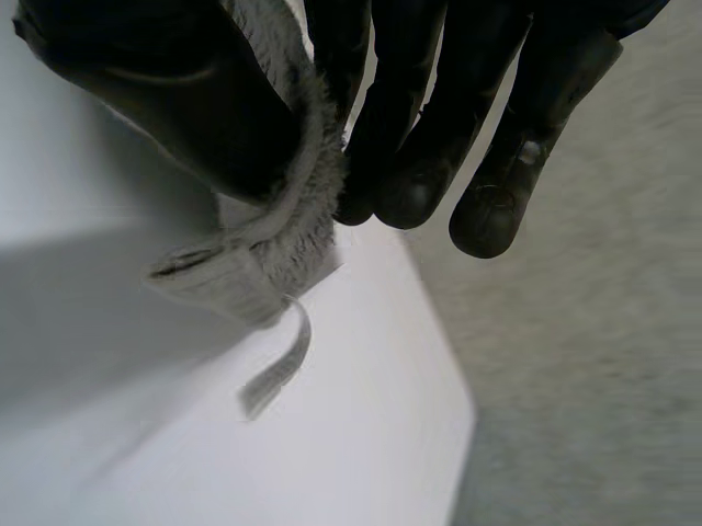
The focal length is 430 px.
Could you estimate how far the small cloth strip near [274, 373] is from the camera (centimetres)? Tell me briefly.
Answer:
Around 32.2 centimeters.
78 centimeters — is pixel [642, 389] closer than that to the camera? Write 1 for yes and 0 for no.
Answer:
1
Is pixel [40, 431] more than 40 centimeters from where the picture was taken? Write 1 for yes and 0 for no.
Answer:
0
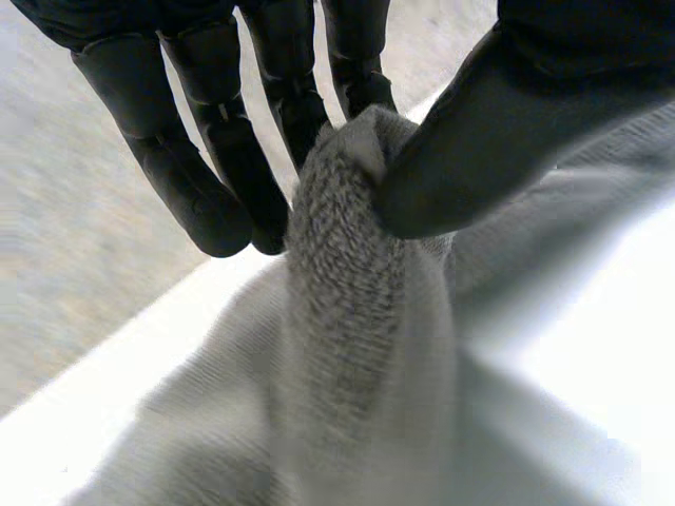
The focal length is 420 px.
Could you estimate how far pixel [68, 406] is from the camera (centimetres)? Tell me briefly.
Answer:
Around 41.4 centimeters.
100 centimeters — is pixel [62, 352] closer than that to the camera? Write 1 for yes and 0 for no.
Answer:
1
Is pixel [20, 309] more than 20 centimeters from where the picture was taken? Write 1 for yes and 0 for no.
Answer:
1
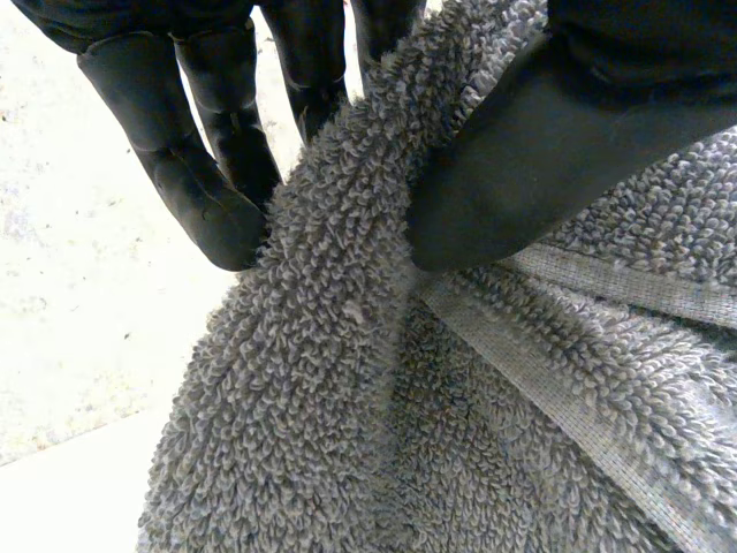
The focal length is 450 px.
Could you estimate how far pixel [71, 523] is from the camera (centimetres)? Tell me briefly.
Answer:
Around 36.7 centimeters.
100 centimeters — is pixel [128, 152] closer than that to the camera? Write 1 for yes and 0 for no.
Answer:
1
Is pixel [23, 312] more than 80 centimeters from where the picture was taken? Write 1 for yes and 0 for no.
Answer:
0
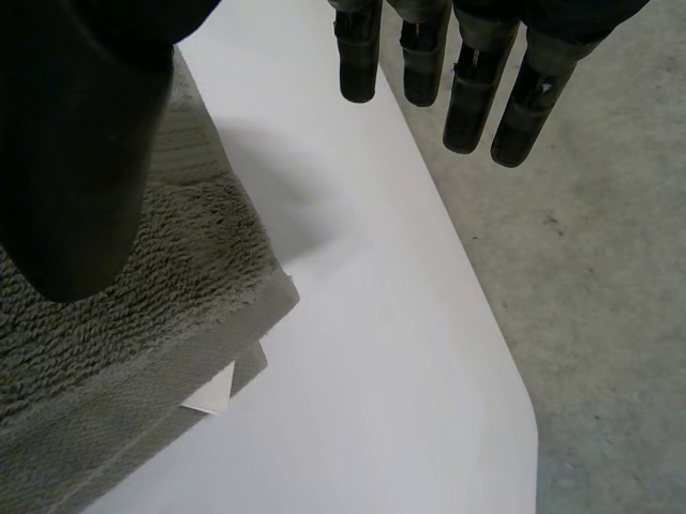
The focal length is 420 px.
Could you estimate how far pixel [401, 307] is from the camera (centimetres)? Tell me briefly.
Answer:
Around 31.9 centimeters.
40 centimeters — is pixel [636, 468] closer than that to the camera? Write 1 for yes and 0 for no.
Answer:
0
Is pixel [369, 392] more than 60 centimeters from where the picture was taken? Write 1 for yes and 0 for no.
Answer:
0
